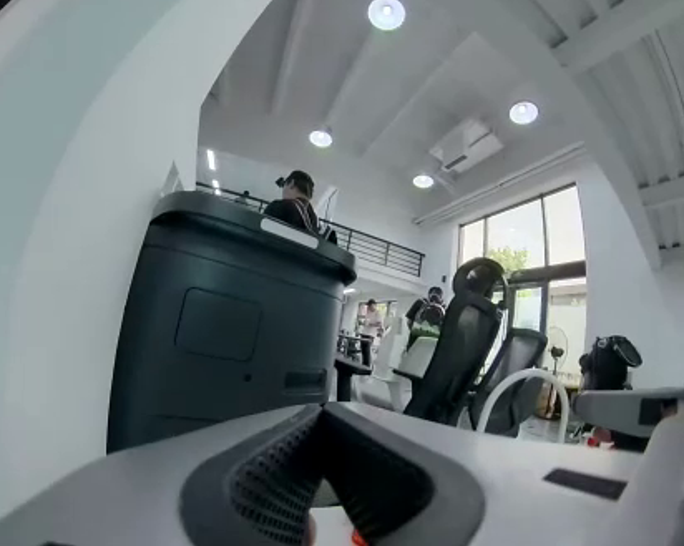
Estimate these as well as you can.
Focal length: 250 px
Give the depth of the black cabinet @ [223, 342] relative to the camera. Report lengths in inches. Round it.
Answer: 17 in
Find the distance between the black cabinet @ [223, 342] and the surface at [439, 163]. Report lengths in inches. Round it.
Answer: 265 in
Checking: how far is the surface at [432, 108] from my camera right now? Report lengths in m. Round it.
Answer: 4.68 m
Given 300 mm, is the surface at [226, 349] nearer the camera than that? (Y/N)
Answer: N
